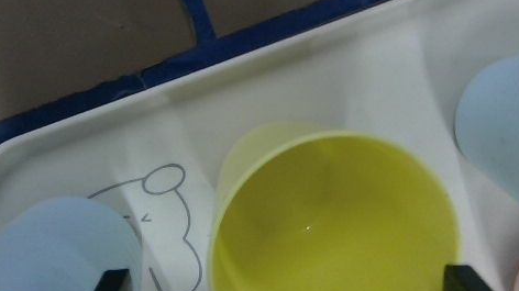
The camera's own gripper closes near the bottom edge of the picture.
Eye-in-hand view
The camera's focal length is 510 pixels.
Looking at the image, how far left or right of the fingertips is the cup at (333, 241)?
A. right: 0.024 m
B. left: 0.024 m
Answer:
A
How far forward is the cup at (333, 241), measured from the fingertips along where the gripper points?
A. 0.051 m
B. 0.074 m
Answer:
A
